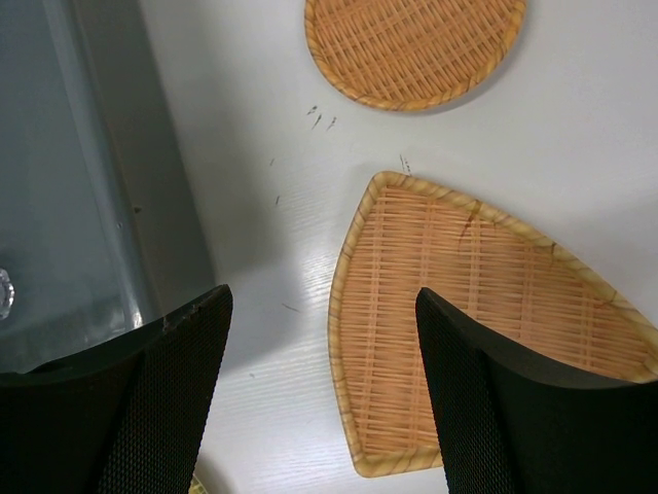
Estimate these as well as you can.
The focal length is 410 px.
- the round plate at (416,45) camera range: 333 mm
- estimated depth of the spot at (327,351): 351 mm
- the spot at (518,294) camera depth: 300 mm
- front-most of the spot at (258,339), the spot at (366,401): The spot at (366,401)
